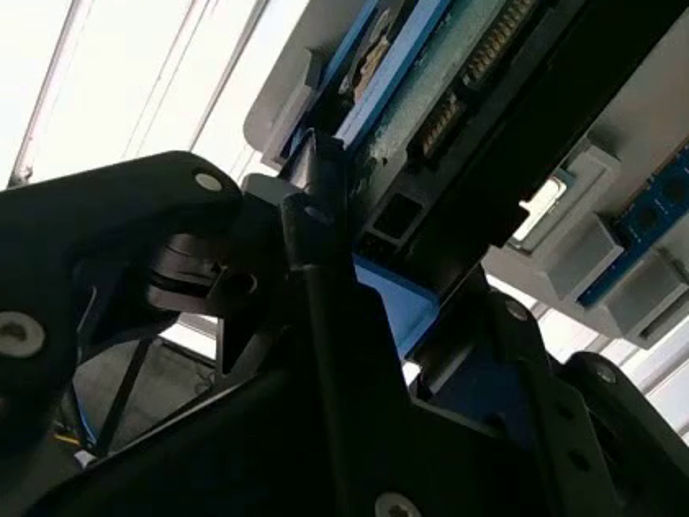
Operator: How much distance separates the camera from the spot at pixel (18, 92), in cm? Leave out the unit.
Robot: 26.3
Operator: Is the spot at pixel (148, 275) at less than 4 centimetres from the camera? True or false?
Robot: False.
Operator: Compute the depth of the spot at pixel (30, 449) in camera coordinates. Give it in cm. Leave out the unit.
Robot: 6.7
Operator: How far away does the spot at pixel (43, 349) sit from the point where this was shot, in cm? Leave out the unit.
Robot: 6.7
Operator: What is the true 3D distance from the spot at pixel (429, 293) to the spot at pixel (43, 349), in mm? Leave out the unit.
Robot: 70
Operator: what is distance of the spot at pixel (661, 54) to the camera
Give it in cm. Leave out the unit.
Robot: 24.1
